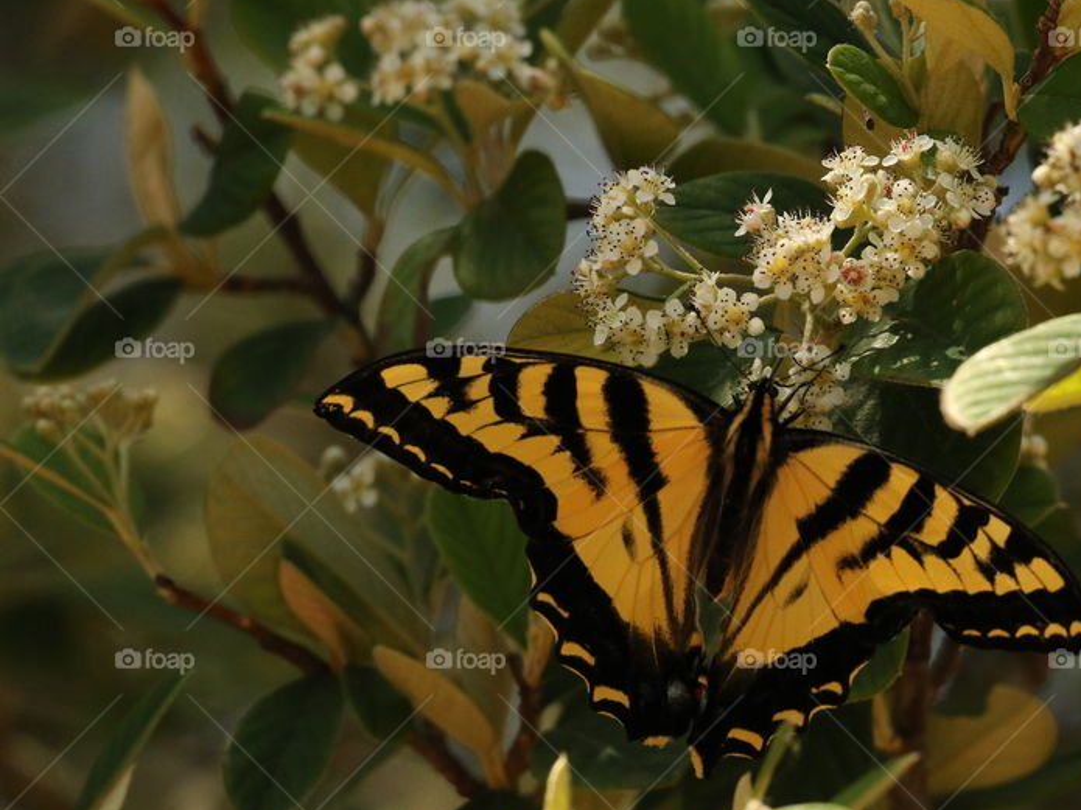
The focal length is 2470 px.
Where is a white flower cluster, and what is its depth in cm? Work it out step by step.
Position in the image: (784, 261)
Endpoints: (588, 314), (996, 202)
Size in the image = sqrt((996 - 588)**2 + (314 - 202)**2) = 423 px
Physical size ~ 4.7 cm
Depth = focal length * physical size / size in the image = 2470 * 4.7 / 423 = 27.4 cm
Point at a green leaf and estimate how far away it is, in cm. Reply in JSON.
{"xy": [1036, 363], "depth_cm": 24.3}
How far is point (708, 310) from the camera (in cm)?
27.7
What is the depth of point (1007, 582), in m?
0.272
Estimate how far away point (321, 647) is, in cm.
32.4
